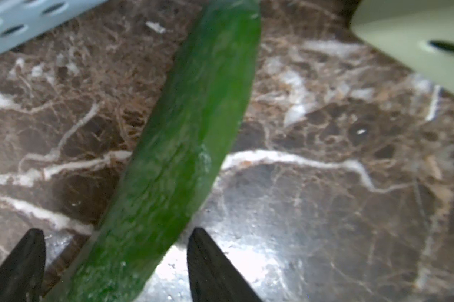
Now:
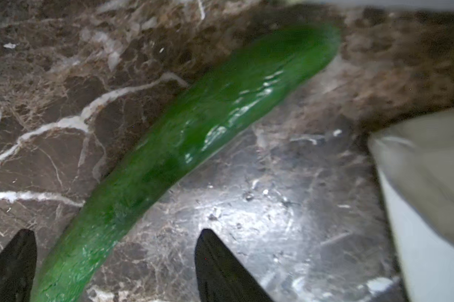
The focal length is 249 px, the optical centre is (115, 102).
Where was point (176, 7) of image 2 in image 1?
[405, 91]
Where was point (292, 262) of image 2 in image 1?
out of view
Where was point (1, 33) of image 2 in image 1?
[151, 5]
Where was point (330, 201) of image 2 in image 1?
out of view
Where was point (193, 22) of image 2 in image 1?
[415, 118]
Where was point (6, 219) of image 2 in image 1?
hidden
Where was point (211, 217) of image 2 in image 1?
out of view
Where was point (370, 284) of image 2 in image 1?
out of view
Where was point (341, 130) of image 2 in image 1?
out of view
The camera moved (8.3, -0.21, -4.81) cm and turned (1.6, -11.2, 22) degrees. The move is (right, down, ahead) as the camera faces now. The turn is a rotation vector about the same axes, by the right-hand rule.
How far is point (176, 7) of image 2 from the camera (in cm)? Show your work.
In image 1: (405, 91)
Lens distortion: small, but non-square pixels can throw off triangulation
Depth by eye ≈ 11.7 cm
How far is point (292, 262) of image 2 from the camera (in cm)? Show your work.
In image 1: out of view, so can't triangulate
Depth by eye ≈ 12.1 cm
